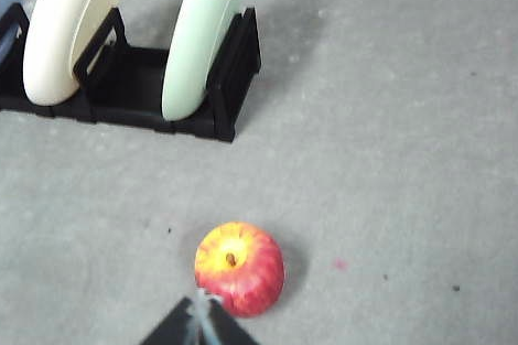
### width check, the red apple vs 50 millimetres: is it wider
(Y/N)
Y

### Which is farther out, the red apple or the black plate rack?
black plate rack

### Range to the yellow plate (mm)?
448

